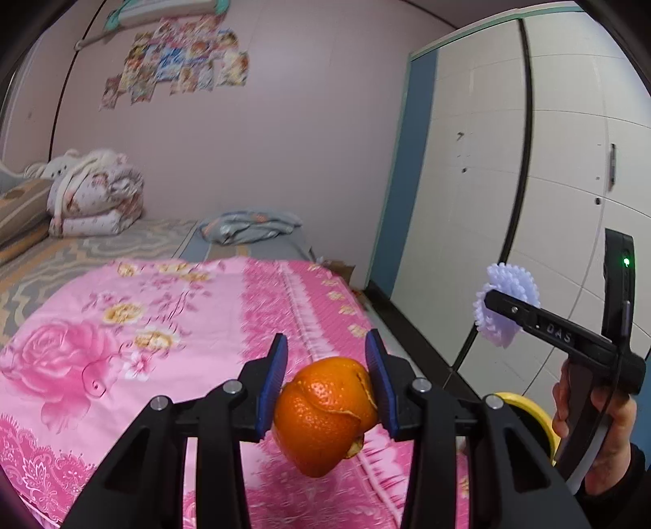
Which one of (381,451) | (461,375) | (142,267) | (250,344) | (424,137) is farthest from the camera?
(424,137)

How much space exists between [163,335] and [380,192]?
1.737 metres

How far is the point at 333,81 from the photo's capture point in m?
1.361

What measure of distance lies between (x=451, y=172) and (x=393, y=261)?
74.5cm

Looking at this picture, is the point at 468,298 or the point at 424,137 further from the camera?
the point at 424,137

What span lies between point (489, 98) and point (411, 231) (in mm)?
953

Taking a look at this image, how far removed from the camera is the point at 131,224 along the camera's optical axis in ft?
4.095

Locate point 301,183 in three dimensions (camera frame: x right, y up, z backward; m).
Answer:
(-0.166, 0.648, -1.644)

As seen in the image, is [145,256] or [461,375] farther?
[461,375]

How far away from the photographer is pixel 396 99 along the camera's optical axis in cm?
150.1

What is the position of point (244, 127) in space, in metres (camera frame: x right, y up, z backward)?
(-0.542, 0.996, -1.390)

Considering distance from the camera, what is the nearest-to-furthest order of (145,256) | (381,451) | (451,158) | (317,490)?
1. (317,490)
2. (381,451)
3. (145,256)
4. (451,158)

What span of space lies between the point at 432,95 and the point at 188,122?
5.335 feet

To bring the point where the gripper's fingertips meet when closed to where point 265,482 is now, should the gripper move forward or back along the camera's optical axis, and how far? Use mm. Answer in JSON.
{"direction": "forward", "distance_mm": 79}

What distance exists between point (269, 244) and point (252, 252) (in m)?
0.151

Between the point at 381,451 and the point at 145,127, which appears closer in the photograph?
the point at 381,451

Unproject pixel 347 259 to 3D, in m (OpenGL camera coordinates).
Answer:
(0.169, 0.138, -1.953)

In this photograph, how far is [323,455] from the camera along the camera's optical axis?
78 millimetres

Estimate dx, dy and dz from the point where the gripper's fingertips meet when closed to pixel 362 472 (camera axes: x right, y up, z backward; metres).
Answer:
(0.047, -0.209, -0.110)

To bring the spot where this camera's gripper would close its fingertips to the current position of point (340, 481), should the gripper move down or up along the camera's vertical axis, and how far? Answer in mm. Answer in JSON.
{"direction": "down", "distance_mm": 209}

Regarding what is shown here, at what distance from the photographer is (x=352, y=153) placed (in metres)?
1.624

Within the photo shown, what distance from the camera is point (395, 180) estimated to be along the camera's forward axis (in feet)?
5.544

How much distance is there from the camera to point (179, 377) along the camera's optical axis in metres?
0.335

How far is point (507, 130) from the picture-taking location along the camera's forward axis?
733 millimetres

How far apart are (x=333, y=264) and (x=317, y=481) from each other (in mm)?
1457

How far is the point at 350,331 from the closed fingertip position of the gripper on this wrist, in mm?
447

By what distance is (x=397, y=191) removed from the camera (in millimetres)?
1656
